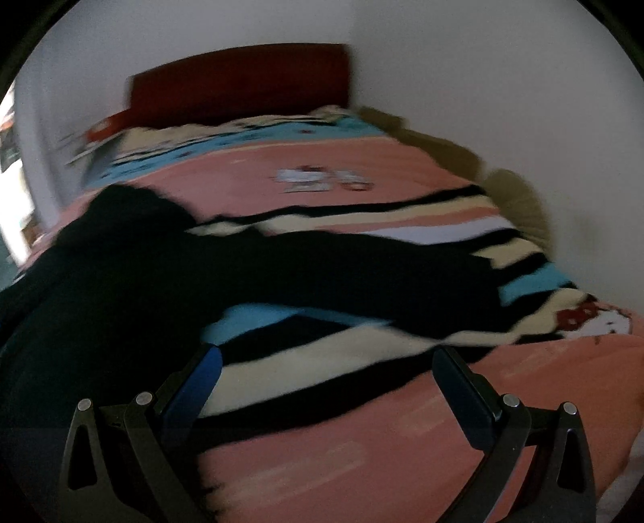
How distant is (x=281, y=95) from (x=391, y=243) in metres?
1.40

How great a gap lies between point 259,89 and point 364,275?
57.61 inches

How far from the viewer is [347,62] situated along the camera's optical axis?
113.1 cm

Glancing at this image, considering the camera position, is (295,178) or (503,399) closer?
(503,399)

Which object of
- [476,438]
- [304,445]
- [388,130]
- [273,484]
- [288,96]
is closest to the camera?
[476,438]

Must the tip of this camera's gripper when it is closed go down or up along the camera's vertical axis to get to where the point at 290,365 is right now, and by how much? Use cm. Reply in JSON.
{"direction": "down", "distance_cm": 4.4}

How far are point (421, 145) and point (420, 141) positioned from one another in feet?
0.08

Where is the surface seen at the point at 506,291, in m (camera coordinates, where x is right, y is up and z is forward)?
(0.260, -0.025, 0.294)

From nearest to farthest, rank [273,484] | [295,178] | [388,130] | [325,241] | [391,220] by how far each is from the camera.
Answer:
[273,484]
[325,241]
[391,220]
[295,178]
[388,130]

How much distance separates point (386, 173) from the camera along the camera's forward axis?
0.63 m

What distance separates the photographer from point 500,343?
20.5 cm

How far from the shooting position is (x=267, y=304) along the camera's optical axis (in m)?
0.26

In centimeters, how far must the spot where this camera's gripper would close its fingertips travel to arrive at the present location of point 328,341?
9.7

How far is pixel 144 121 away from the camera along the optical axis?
3.283ft

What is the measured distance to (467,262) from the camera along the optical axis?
0.999 ft

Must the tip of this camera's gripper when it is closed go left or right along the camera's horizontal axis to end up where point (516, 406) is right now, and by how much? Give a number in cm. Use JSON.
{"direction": "right", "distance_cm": 6.2}

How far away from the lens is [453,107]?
0.56 metres

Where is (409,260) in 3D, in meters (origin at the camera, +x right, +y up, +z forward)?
(0.102, 0.017, 0.300)

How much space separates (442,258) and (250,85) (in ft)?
4.85

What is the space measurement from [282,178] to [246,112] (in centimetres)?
100.3

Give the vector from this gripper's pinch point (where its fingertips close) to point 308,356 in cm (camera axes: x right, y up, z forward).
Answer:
(-1.8, -3.7, 8.5)

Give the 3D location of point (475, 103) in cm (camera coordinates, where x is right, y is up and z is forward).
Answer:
(40.9, 47.2, 47.0)

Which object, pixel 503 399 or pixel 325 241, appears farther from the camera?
pixel 325 241

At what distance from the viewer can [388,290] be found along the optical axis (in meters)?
0.26

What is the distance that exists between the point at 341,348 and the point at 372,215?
1.015 ft

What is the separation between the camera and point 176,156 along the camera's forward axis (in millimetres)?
852

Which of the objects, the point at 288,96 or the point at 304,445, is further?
the point at 288,96
